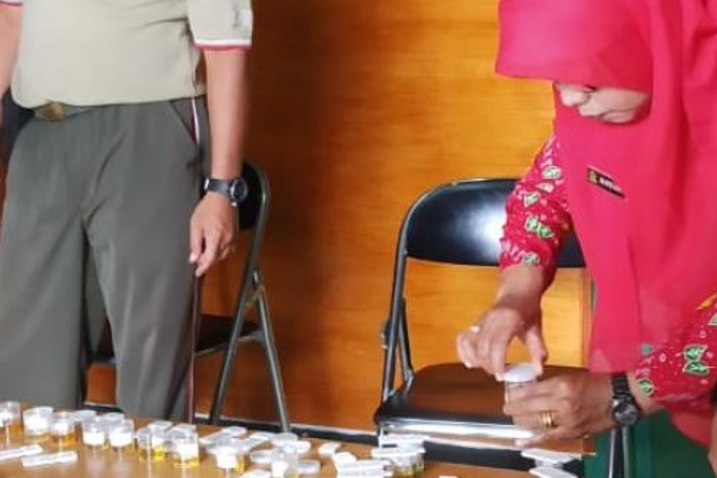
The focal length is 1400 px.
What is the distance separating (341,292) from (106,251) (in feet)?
3.84

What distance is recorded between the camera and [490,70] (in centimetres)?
360

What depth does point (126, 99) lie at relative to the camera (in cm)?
285

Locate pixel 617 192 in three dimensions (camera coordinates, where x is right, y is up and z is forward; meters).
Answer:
(0.34, 0.06, 1.82)

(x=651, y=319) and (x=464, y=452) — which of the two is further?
(x=464, y=452)

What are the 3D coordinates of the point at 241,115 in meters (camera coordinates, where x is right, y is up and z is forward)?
(-0.24, 0.26, 2.88)

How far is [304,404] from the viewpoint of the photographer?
4043mm

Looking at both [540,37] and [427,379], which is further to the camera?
[427,379]

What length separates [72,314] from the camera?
114 inches

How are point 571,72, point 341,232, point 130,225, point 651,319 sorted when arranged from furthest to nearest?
point 341,232, point 130,225, point 651,319, point 571,72

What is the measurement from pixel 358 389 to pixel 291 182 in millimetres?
616

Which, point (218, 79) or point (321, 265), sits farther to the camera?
point (321, 265)

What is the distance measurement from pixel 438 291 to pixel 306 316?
1.39 ft

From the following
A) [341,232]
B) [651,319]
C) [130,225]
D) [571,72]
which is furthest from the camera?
[341,232]

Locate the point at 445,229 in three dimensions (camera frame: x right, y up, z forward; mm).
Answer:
(202, 22, 3232)

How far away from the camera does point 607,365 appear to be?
1.98 m

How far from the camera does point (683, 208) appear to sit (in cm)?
174

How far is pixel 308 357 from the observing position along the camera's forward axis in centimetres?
400

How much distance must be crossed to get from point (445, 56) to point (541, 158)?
5.10 feet

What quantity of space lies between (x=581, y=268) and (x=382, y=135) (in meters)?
0.70

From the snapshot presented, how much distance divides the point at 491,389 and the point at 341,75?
4.04 feet

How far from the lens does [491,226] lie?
3.17 m

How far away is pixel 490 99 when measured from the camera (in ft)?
11.9
